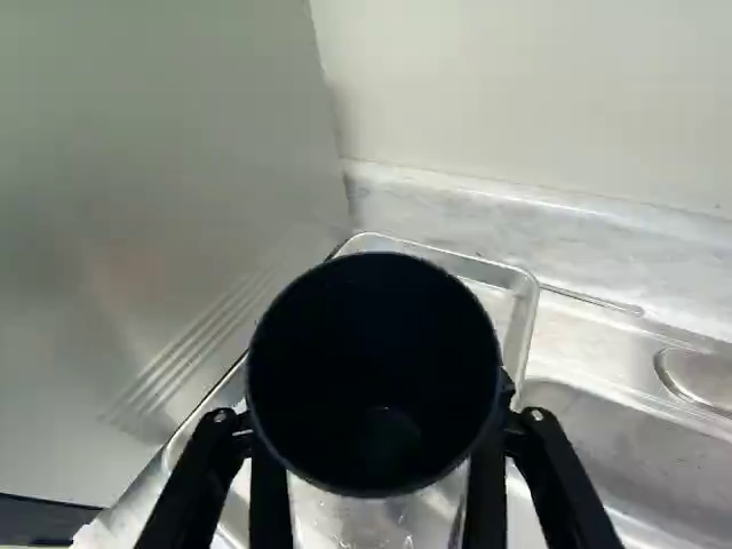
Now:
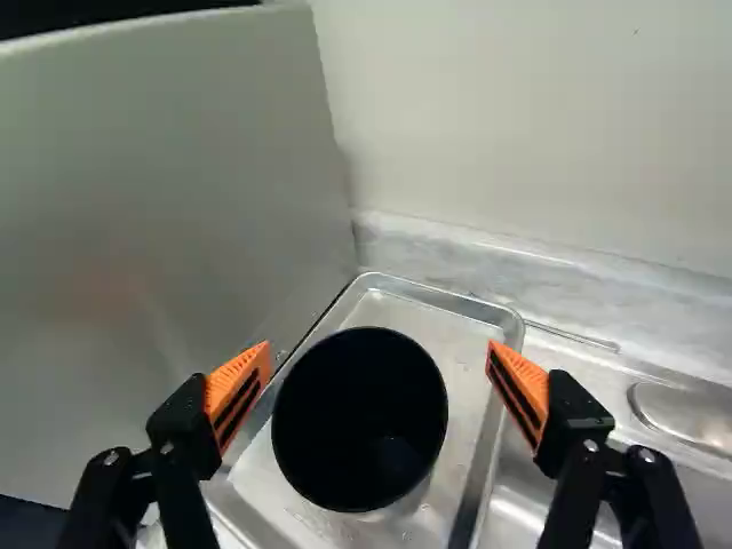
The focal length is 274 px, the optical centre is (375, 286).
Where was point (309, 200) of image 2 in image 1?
[290, 136]
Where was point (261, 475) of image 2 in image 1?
hidden
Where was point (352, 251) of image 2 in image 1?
[345, 209]
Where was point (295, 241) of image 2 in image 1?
[275, 186]
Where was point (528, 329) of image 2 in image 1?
[543, 293]
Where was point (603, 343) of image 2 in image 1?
[625, 307]
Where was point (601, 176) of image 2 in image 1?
[637, 104]
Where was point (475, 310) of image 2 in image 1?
[483, 272]
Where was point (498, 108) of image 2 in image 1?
[517, 17]
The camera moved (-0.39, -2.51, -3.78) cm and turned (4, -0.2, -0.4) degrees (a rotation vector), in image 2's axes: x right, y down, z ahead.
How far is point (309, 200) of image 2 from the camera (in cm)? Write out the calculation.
In image 1: (290, 136)
Lens distortion: small
With the camera's turn undone = (290, 136) rotated by (-4, 0.2, 0.4) degrees = (295, 160)
Shift in y = 160 - 200 = -40 px
Pixels from centre = 160 - 286 = -126 px
Depth = (focal length * move down - pixels from centre * move ahead) / shift = (274 * (-2.51) - (-126) * (-3.78)) / (-40) = (-687.74 - 476.28) / (-40) = -1164.02 / (-40) = 29.1 cm
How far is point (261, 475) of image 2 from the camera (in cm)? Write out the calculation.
In image 1: hidden, so can't triangulate
Depth by eye ≈ 26.3 cm
